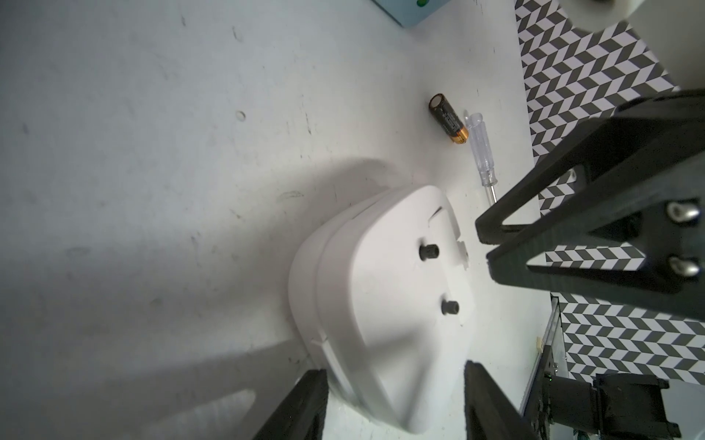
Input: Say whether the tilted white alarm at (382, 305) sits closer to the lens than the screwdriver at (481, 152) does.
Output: Yes.
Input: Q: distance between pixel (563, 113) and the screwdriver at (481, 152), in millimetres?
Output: 422 millimeters.
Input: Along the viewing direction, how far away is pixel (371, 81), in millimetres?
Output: 157 millimeters.
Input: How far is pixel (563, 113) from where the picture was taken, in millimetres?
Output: 537 millimeters.
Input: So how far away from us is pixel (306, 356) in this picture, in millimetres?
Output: 106 millimeters.
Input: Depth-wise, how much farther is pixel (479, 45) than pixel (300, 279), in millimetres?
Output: 233 millimeters.
